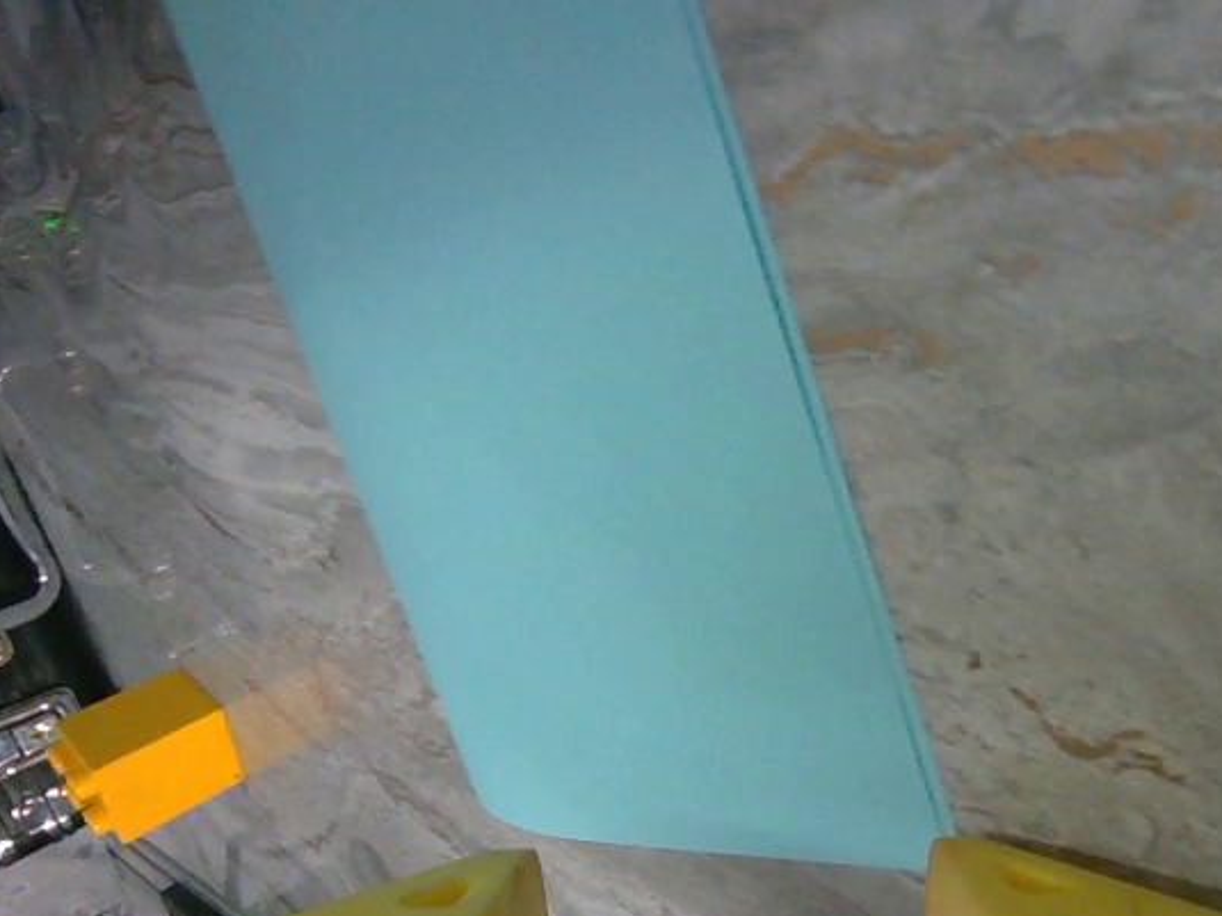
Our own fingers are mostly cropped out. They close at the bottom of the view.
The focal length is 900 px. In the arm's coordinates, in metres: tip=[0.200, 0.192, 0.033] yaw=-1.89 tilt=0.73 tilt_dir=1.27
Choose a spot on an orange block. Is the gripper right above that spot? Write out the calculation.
Orange block: pixel (142, 754)
Where the gripper would land: (847, 788)
Gap right in the image ~ -0.233 m
Gap up in the image ~ -0.098 m (as if seen from straight overhead; perspective puts the point's pixel above the landing spot)
Image right, in the arm's axes = (cos(yaw), sin(yaw)) = (cos(-1.89), sin(-1.89)) = (-0.314, -0.949)
Image up, in the arm's axes = (-sin(yaw), cos(yaw)) = (0.949, -0.314)
Move = gap right * image right + gap up * image up = -0.233 * (-0.314, -0.949) + (-0.098) * (0.949, -0.314) = (-0.020, 0.252) m
New position = tip + move = (0.200, 0.192) + (-0.020, 0.252) = (0.180, 0.444) m
Distance to move = sqrt((-0.020)**2 + 0.252**2) = 0.253 m
Lined up (within 0.02 m)? 0.253 >= 0.02, so no
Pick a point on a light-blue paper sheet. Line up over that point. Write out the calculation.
Light-blue paper sheet: pixel (499, 193)
Where the gripper would land: (847, 788)
Gap right in the image ~ -0.051 m
Gap up in the image ~ 0.065 m
Image right, in the arm's axes = (cos(yaw), sin(yaw)) = (cos(-1.89), sin(-1.89)) = (-0.314, -0.949)
Image up, in the arm's axes = (-sin(yaw), cos(yaw)) = (0.949, -0.314)
Move = gap right * image right + gap up * image up = -0.051 * (-0.314, -0.949) + 0.065 * (0.949, -0.314) = (0.078, 0.028) m
New position = tip + move = (0.200, 0.192) + (0.078, 0.028) = (0.278, 0.220) m
Distance to move = sqrt(0.078**2 + 0.028**2) = 0.083 m
Lined up before the move (within 0.02 m)? 0.083 >= 0.02, so no
